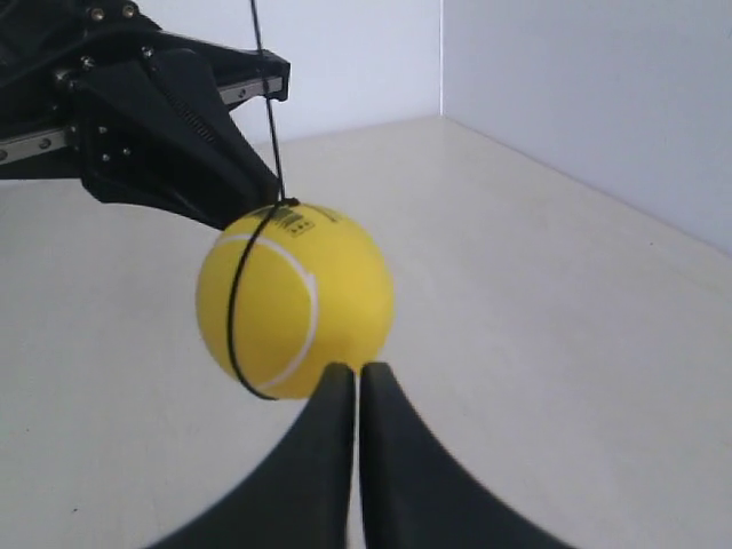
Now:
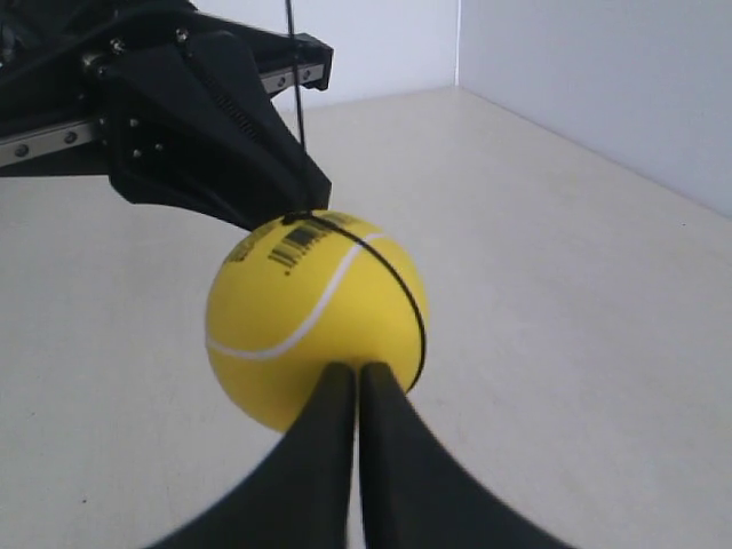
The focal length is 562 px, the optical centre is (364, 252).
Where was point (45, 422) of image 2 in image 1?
[40, 439]
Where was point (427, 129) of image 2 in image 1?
[413, 157]
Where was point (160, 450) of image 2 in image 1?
[150, 463]
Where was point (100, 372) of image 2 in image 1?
[93, 391]
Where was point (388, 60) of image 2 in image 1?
[375, 91]
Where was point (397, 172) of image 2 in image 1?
[383, 198]
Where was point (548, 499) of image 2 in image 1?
[516, 503]
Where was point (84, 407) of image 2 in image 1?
[77, 424]
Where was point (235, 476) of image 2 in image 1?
[220, 486]
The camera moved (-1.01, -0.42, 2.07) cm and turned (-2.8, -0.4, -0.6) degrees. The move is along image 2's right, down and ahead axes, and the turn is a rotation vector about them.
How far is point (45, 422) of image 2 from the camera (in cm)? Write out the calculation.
Same point in image 1: (40, 439)
Lens distortion: small
With the camera's turn undone = (40, 439) rotated by (2.8, 0.4, 0.6) degrees = (48, 405)
Shift in y = 405 - 422 = -17 px
Pixels from centre = 405 - 252 = 153 px
Depth = (focal length * move down - pixels from centre * move ahead) / shift = (562 * (-0.42) - 153 * 2.07) / (-17) = (-236.04 - 316.71) / (-17) = -552.75 / (-17) = 32.5 cm
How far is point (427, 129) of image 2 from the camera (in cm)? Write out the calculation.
Same point in image 1: (413, 157)
Lens distortion: small
With the camera's turn undone = (413, 157) rotated by (2.8, 0.4, 0.6) degrees = (419, 129)
Shift in x = 419 - 427 = -8 px, too small to triangulate
Depth by eye: about 78.1 cm
